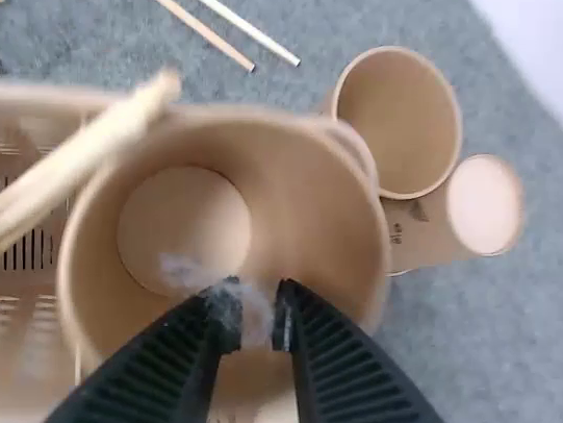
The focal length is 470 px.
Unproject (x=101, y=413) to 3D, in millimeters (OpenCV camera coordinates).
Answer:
(-32, 36, 83)

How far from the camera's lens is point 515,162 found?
0.376 meters

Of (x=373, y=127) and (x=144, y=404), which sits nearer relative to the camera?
(x=144, y=404)

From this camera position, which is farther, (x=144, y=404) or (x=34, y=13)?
(x=34, y=13)

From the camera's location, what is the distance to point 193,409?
0.314 ft

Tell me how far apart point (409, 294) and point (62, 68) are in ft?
0.845

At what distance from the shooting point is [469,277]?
345 mm

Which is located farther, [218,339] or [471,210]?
[471,210]

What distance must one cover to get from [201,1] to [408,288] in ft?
0.759

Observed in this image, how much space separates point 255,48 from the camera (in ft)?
0.999

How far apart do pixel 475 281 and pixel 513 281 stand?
3.8cm

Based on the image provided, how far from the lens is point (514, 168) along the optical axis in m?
0.375

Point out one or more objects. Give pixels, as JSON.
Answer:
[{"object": "paper cup", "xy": [330, 207]}]

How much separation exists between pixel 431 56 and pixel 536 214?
0.151 meters

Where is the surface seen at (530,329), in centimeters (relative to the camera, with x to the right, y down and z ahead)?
(19.0, 9.0, 36.1)

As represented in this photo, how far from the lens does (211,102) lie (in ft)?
0.951

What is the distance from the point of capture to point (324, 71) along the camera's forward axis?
12.64 inches

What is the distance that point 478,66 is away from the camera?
1.225 feet
